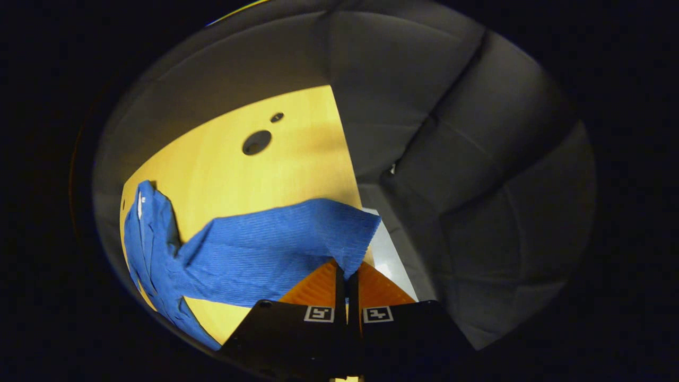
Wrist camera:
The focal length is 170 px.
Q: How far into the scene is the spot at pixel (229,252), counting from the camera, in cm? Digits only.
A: 16.8
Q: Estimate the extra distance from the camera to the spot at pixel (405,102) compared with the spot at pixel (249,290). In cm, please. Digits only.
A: 21.0
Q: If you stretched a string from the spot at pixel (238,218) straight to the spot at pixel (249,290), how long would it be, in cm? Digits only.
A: 10.1
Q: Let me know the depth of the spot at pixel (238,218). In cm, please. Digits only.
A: 18.4
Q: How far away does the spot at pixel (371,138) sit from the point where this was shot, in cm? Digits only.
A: 50.1
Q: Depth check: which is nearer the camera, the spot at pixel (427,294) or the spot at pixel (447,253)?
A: spot at pixel (447,253)
